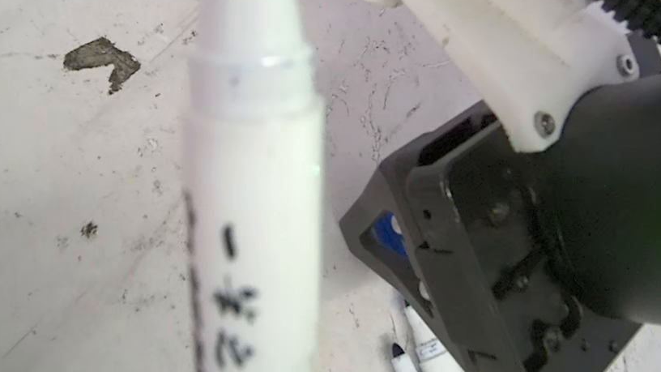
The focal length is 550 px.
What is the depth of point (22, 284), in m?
0.198
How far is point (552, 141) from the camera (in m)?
0.134
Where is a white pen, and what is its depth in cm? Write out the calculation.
Position in the image: (256, 107)
Opposite edges: (187, 198), (323, 199)
Apparent size = √((323 - 187)² + (199 - 198)²) = 136 px
Physical size ≈ 1.4 cm
Depth = focal length · physical size / apparent size = 550 · 1.4 / 136 = 5.7 cm
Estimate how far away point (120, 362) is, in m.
0.193
